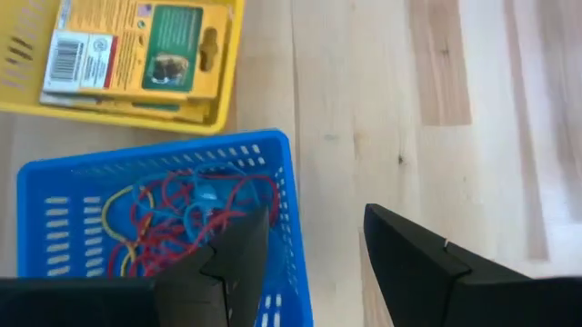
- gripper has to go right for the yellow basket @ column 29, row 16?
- No
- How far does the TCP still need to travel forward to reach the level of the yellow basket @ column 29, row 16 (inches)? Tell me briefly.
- Approx. 4.7 inches.
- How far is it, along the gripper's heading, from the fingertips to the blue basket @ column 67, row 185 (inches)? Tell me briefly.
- About 2.8 inches, forward only.
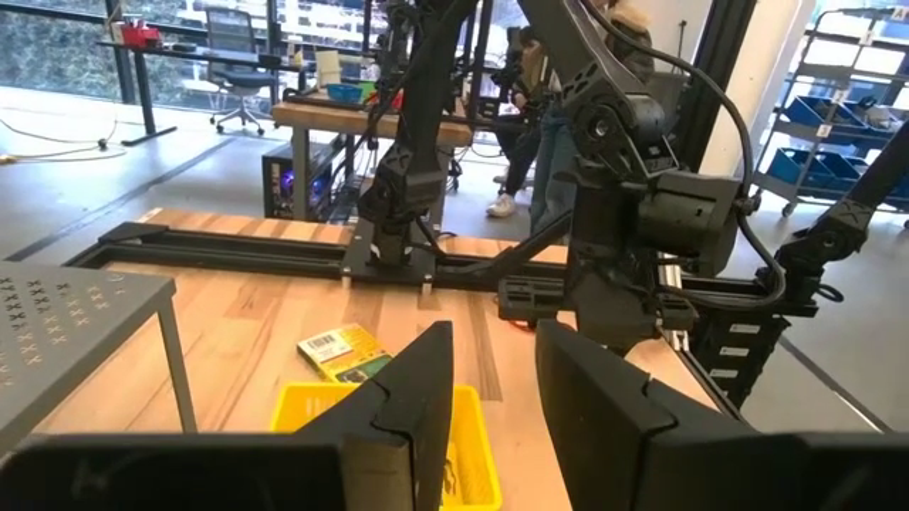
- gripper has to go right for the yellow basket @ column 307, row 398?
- No
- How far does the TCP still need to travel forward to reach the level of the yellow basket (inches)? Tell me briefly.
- Approx. 8.0 inches.
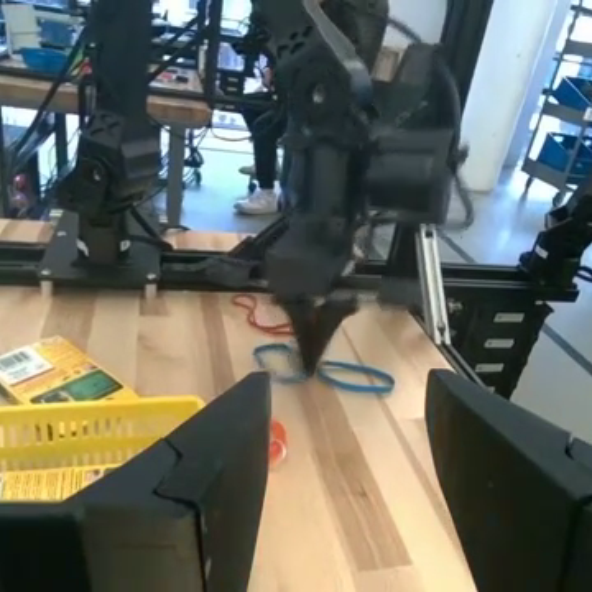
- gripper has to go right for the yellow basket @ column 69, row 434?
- No
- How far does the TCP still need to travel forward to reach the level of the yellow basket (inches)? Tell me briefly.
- Approx. 7.7 inches.
